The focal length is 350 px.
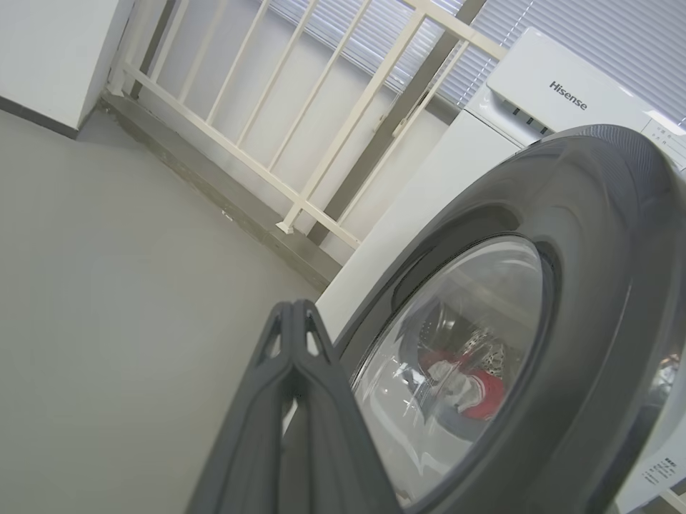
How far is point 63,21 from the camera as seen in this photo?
89.6 centimetres

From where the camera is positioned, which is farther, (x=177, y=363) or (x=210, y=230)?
(x=210, y=230)

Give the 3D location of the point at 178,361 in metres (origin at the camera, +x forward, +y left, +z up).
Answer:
(0.701, 0.346, -0.222)

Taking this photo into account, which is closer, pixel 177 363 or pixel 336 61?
pixel 177 363

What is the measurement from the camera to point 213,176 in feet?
4.296

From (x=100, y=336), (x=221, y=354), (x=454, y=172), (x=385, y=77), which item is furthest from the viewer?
(x=385, y=77)

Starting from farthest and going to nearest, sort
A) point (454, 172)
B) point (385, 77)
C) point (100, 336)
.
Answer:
point (385, 77)
point (100, 336)
point (454, 172)

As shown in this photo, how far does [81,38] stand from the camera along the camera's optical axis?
930 millimetres

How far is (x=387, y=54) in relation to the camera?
1.071 m

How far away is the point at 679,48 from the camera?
2.996 ft

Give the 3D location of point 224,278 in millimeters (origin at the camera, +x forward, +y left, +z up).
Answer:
(1026, 361, -65)

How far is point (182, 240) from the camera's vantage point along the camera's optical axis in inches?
41.21

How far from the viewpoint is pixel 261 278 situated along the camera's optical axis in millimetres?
1149

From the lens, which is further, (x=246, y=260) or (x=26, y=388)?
(x=246, y=260)

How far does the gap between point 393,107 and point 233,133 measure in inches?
23.31

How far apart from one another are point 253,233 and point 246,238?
0.129 ft

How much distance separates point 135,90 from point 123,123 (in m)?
0.156

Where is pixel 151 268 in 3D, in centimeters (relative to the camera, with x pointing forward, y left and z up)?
(86.6, 50.4, -3.2)

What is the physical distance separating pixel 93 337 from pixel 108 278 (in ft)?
0.599

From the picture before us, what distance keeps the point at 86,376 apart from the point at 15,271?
0.939ft

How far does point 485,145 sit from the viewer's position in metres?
0.460

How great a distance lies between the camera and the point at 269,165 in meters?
1.250

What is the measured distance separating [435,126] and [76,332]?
1.099 m
